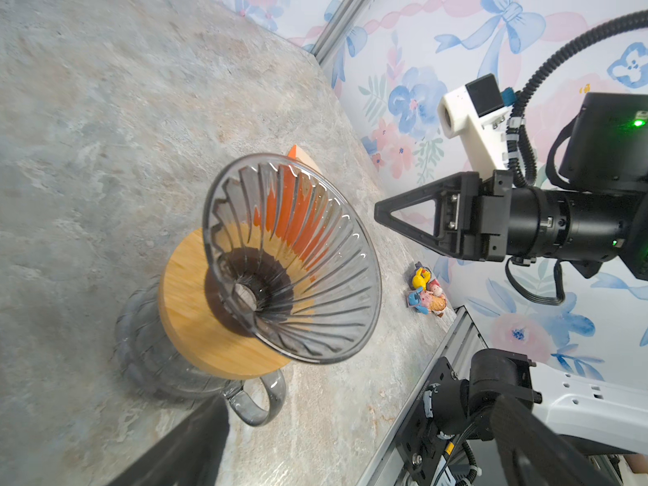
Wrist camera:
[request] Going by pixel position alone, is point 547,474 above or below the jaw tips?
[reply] Below.
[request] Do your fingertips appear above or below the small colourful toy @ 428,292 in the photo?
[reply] Below.
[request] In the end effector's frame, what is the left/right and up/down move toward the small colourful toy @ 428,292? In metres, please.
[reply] Right by 0.126 metres, down by 0.212 metres.
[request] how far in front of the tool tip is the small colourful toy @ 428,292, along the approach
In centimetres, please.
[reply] Approx. 36.9 centimetres.
